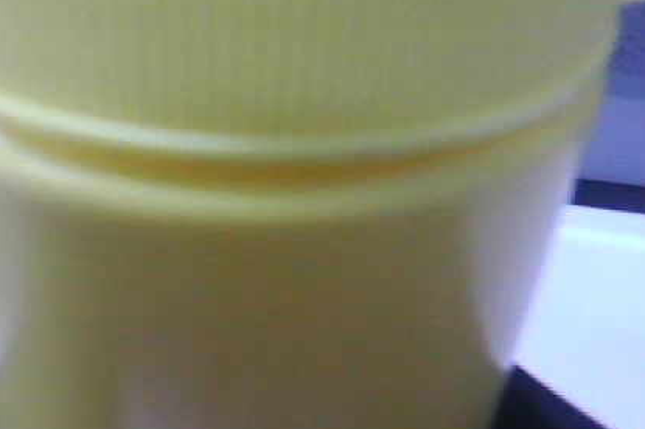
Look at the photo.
Straight-line range from the fingertips to the cup: 6.1 centimetres.
